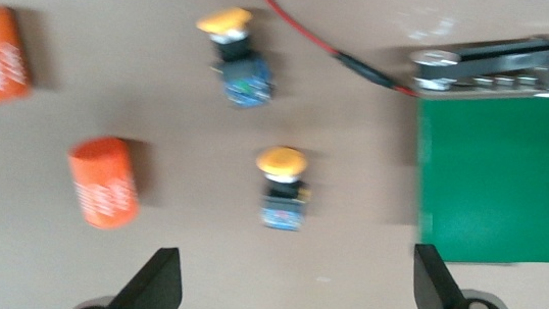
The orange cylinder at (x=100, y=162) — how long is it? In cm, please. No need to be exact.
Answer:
It measures roughly 9 centimeters.
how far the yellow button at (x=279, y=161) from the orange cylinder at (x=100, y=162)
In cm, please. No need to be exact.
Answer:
Estimated: 17 centimeters.
